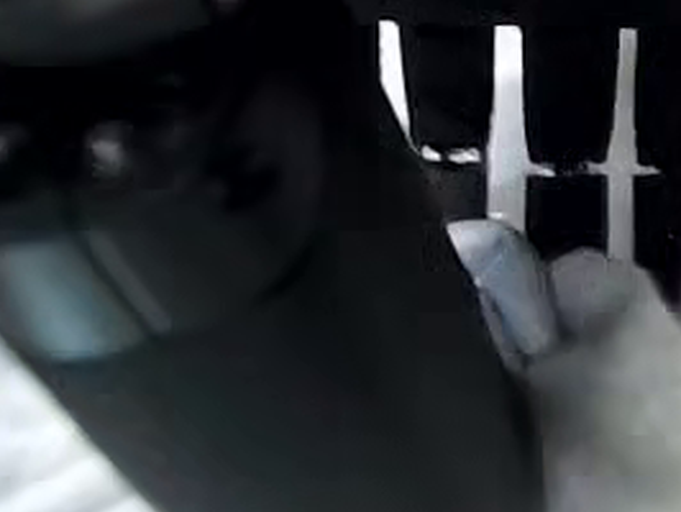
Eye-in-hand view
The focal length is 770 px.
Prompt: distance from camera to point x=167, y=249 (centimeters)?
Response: about 6.3 cm

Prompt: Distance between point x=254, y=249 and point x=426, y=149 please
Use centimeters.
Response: about 10.4 cm

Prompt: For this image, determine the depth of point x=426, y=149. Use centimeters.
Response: about 16.3 cm

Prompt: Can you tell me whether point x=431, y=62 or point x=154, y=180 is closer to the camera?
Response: point x=154, y=180

